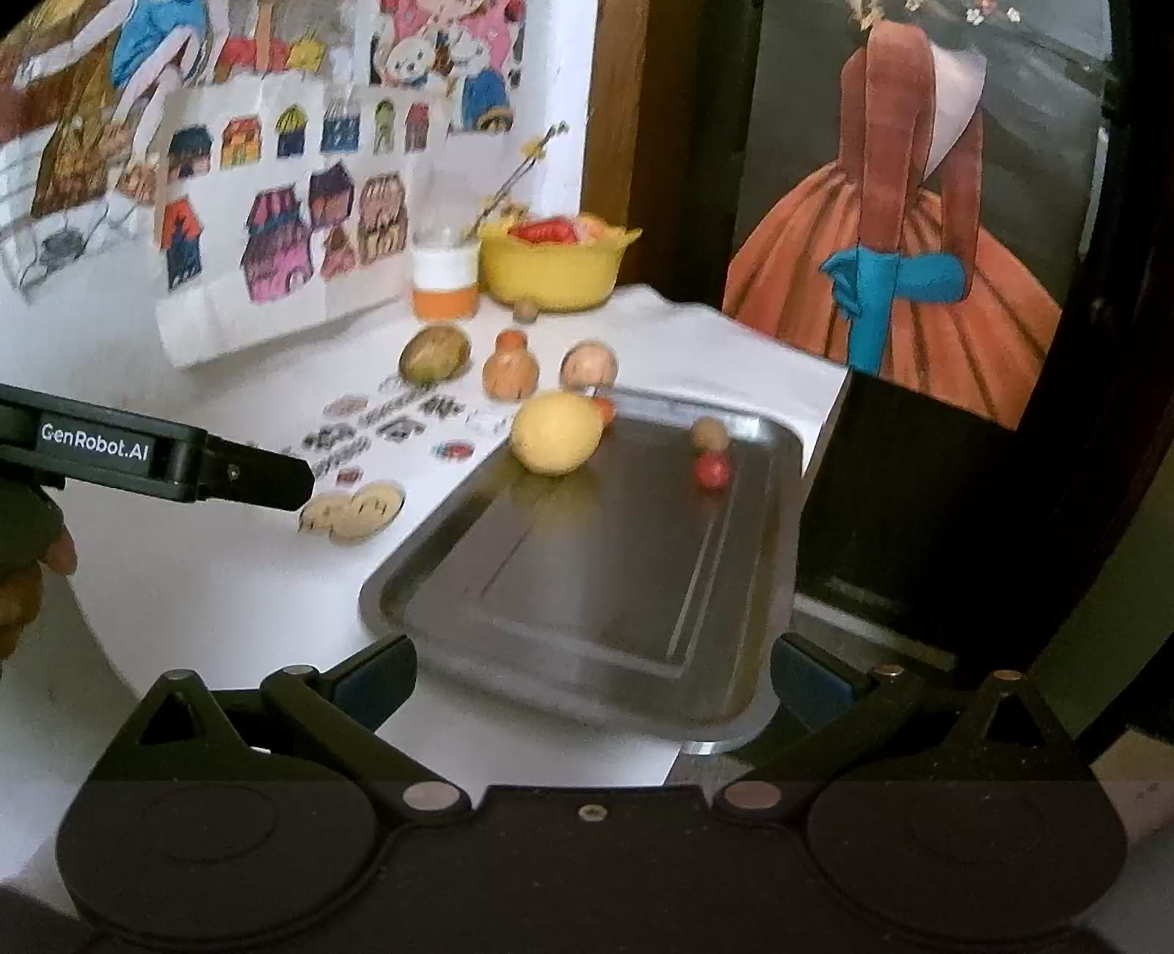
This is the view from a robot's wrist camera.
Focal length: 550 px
How broad is the peach-coloured fruit?
Options: 2.6 centimeters | 18.5 centimeters | 5.0 centimeters | 9.6 centimeters
5.0 centimeters
Estimate how far from the lens the red cherry tomato is.
Options: 70.4 centimeters | 138.9 centimeters | 35.7 centimeters | 18.1 centimeters
35.7 centimeters
Let me know the depth of the peach-coloured fruit.
Options: 46.4 centimeters | 83.4 centimeters
46.4 centimeters
Which is nearest the camera out of the steel tray and the yellow lemon?
Options: the yellow lemon | the steel tray
the steel tray
As seen in the photo, which lies farther from the camera: the yellow bowl or the green-brown mango?
Options: the green-brown mango | the yellow bowl
the yellow bowl
